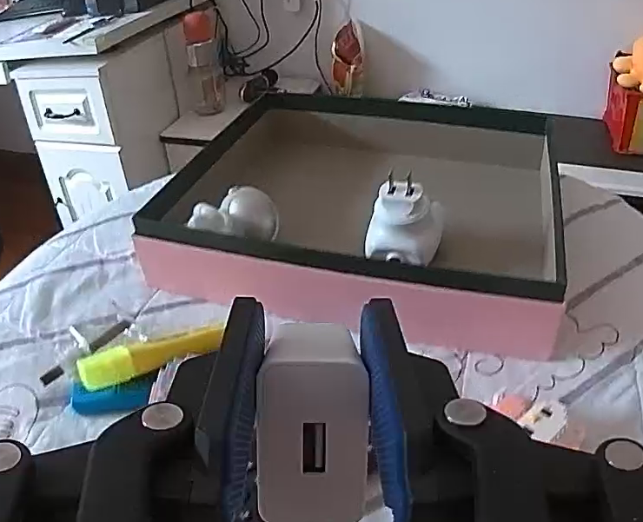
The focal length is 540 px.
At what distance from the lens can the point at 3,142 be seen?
2045mm

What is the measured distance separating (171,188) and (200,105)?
3.180ft

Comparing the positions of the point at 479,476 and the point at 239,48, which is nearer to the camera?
the point at 479,476

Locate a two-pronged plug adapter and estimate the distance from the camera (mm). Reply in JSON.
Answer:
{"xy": [404, 234], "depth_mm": 344}

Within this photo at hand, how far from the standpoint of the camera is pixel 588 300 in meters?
0.329

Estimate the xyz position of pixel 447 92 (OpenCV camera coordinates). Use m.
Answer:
(0.335, -0.438, 1.341)

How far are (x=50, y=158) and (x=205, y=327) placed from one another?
1096mm

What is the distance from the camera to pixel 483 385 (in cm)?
29.0

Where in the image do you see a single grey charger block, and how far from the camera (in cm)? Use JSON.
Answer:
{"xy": [313, 433], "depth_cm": 10.2}

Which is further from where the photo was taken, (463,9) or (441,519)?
(463,9)

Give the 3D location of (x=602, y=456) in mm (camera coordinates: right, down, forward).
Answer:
(41, 31, 69)

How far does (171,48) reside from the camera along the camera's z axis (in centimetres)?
119.8

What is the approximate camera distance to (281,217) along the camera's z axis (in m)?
0.426

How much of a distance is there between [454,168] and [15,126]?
6.897ft

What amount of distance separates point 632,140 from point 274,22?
38.41 inches

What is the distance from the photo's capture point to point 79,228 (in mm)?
435

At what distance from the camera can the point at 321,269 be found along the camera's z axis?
311 mm

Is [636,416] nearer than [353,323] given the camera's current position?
Yes

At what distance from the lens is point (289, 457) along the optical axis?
0.333 ft
